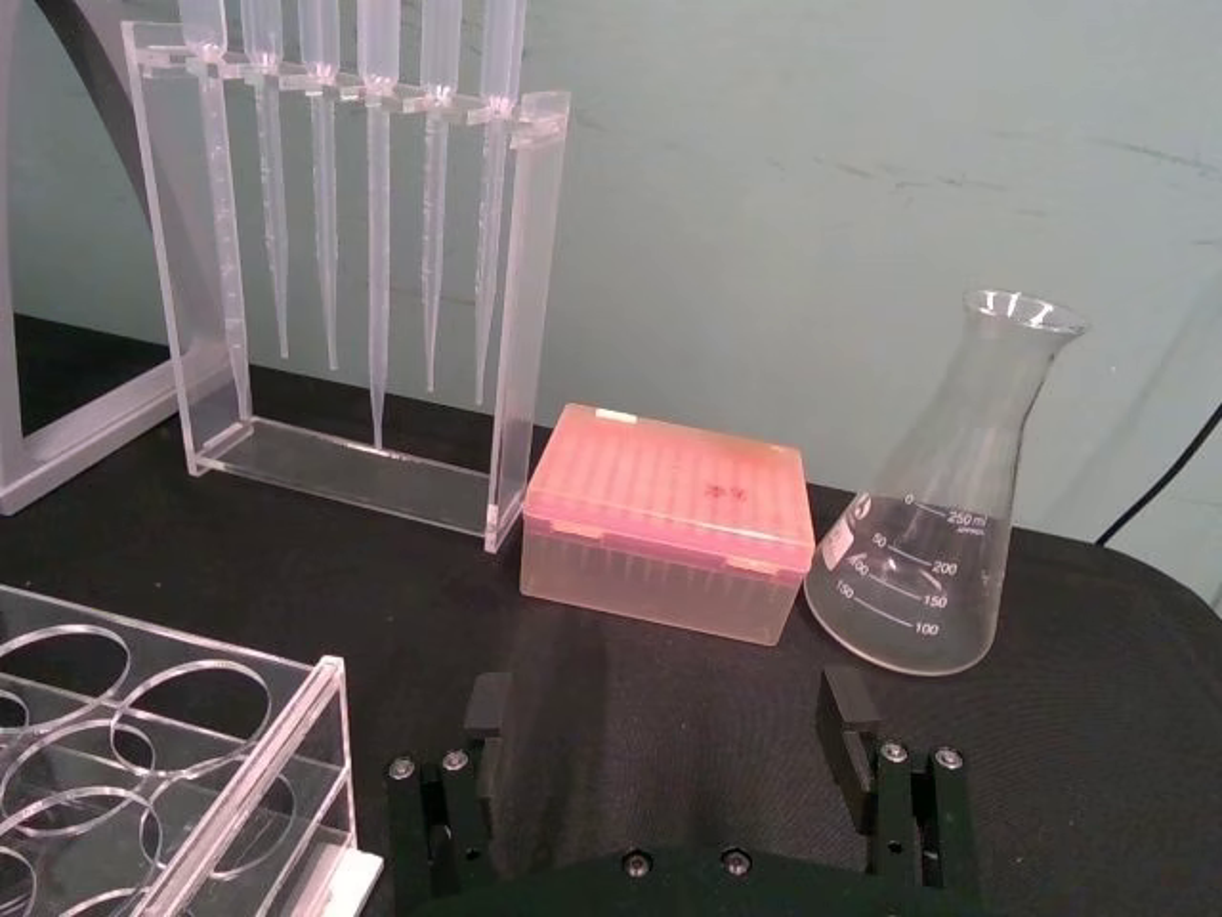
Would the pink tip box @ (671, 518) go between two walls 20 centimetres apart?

Yes.

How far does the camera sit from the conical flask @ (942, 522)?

Approx. 29.1 centimetres.

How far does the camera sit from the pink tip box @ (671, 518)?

Approx. 29.7 centimetres.

